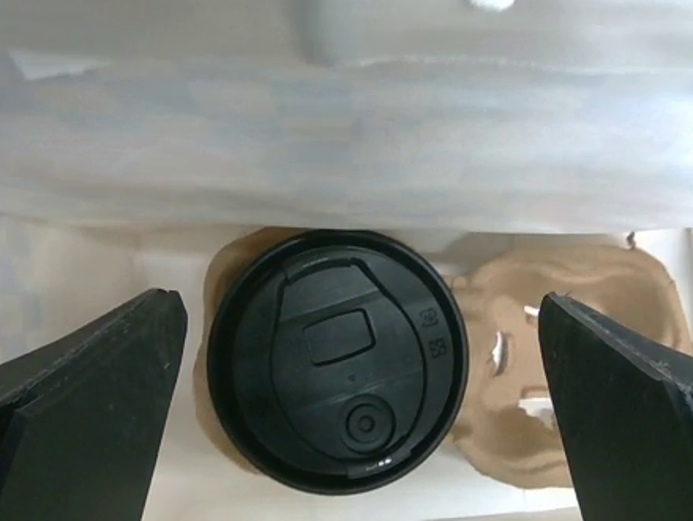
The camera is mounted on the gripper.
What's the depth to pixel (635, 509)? 98 mm
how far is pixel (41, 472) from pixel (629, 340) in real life 96 mm
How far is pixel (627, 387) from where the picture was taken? 100 mm
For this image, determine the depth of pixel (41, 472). 89 mm
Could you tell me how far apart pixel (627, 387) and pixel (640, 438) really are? 8 mm
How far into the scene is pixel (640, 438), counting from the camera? 96 mm
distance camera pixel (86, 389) 101 mm
